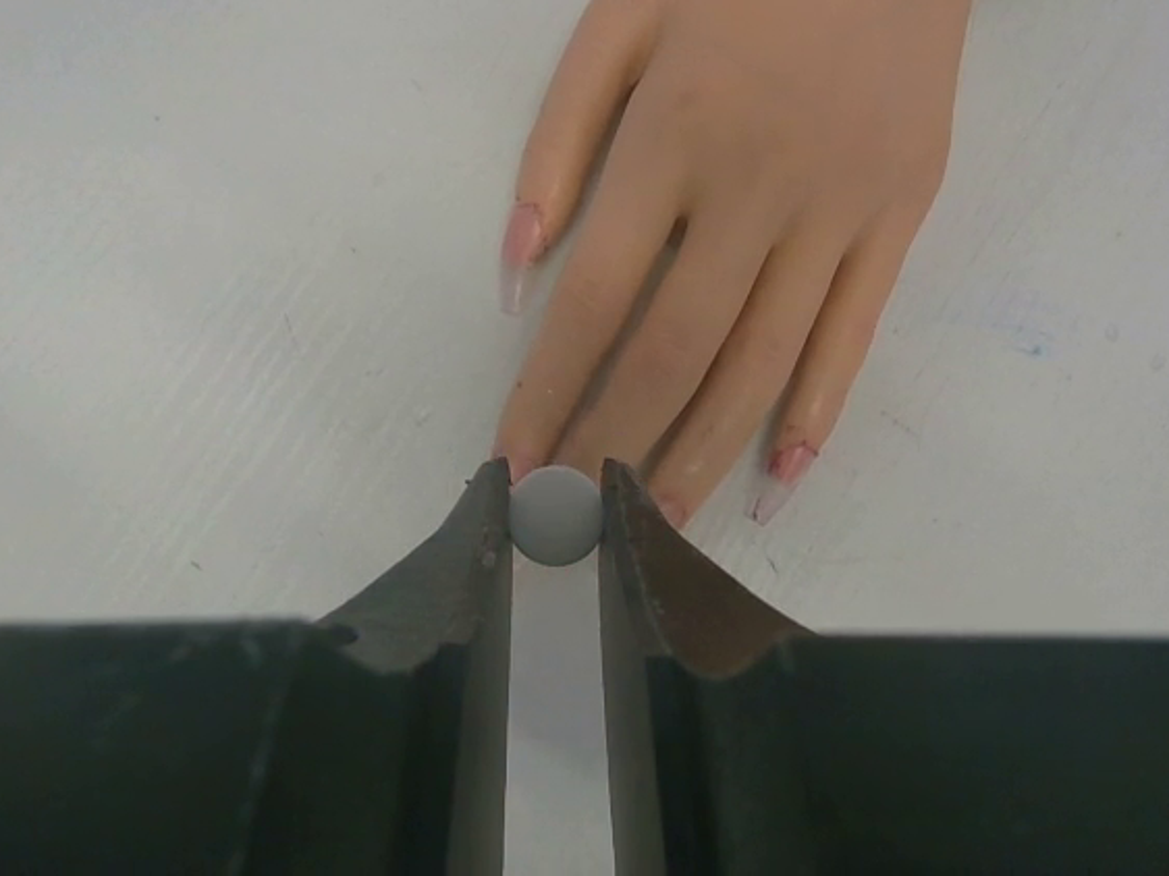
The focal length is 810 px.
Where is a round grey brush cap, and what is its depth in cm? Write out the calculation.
Position in the image: (555, 517)
Endpoints: (555, 466), (555, 565)
Size in the image = 565 - 466 = 99 px
Actual size: about 1.6 cm
Depth = focal length * actual size / size in the image = 810 * 1.6 / 99 = 13.1 cm
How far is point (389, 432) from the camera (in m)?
0.186
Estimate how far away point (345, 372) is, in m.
0.188
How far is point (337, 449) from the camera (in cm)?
18.6
